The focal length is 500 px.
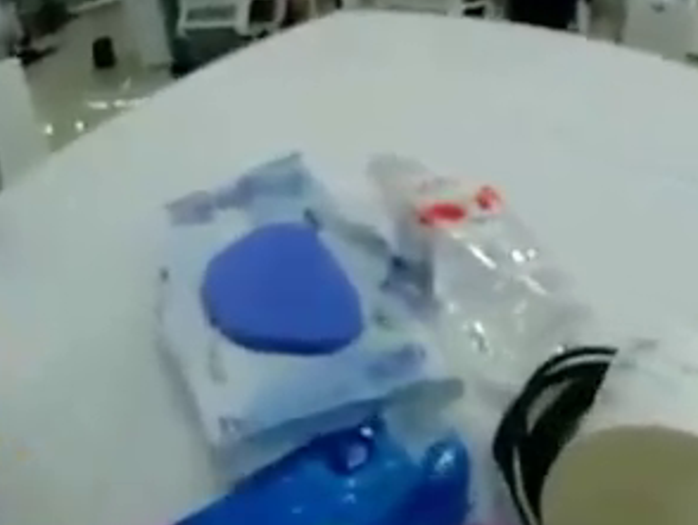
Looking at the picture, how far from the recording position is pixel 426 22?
0.902 meters

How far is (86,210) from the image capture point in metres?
0.380

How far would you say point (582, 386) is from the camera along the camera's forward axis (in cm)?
19.9

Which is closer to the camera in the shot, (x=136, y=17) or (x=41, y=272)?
(x=41, y=272)

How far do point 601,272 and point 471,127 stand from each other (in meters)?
0.217

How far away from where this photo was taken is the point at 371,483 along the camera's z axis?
0.166 meters

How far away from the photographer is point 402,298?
254 mm

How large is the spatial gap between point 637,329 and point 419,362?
0.134 meters

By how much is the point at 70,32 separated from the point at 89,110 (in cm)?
188.1

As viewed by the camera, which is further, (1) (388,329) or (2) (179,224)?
(2) (179,224)

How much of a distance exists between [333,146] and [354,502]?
32.3 centimetres

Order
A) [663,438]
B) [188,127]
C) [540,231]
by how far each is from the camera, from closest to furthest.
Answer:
[663,438] → [540,231] → [188,127]

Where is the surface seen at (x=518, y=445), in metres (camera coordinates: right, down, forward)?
(0.070, 0.070, 0.185)

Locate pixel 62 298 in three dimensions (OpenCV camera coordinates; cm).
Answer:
(-18.3, 1.7, 28.7)

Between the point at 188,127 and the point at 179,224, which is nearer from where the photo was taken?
the point at 179,224

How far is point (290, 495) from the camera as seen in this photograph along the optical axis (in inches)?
6.51

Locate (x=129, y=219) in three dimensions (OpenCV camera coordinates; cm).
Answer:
(-16.4, -3.7, 35.7)

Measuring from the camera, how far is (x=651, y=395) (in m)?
0.125

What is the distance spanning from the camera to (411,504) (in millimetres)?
144

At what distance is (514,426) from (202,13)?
9.640ft

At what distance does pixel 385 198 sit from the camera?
1.007 ft

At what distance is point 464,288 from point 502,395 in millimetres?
52

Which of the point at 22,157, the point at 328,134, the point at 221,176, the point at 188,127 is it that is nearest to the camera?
the point at 221,176
